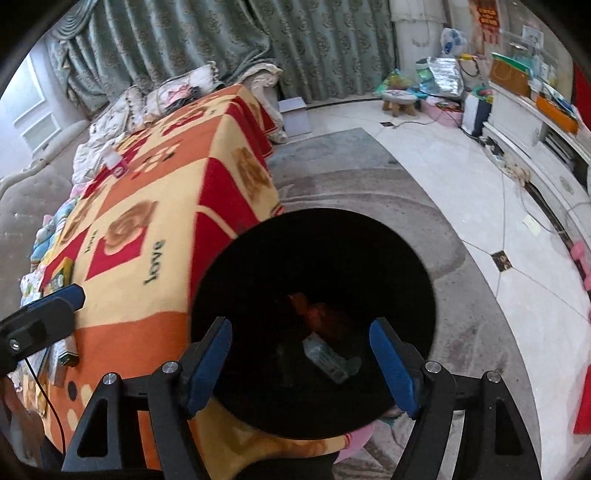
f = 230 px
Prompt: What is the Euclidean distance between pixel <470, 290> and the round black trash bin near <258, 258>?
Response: Straight line: 68.8 cm.

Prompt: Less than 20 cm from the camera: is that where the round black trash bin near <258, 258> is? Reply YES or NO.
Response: NO

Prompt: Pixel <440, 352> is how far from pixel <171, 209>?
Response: Somewhere around 68.9 cm.

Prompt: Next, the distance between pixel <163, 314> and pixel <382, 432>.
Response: Best guess: 57.3 cm.

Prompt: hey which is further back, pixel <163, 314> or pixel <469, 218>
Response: Pixel <469, 218> is more distant.

